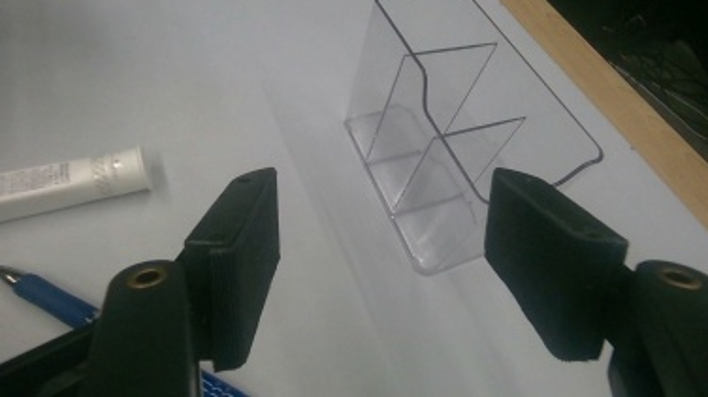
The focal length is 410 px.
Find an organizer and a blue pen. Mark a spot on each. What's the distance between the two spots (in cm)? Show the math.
Organizer: at (456, 113), depth ≈ 25.2 cm
Blue pen: at (64, 307), depth ≈ 18.8 cm
Gap across the image ≈ 22.3 cm
Depth gap = 25.2 - 18.8 = 6.4 cm
Total distance = √(gap across the image² + depth gap²) = √(22.3² + 6.4²) = 23.2 cm
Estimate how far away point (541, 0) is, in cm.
49.3
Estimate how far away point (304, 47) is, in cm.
33.8
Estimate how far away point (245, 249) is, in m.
0.071
